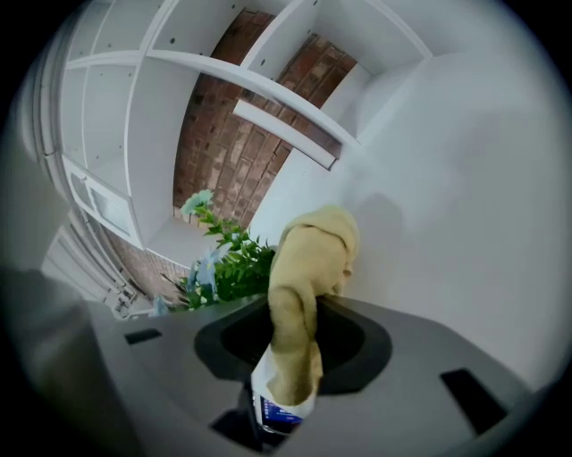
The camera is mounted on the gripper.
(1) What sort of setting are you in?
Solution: Indoors, near white shelving
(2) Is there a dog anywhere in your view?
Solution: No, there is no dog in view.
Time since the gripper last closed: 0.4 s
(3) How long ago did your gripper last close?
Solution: My gripper last closed 0.4 seconds ago.
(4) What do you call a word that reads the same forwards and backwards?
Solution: A palindrome
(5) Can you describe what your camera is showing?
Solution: A gripper is holding a yellow cloth near a white surface, with leafy flowers, white shelves and a brick-patterned wall behind it.
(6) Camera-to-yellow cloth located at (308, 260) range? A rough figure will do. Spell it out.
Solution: ten centimetres
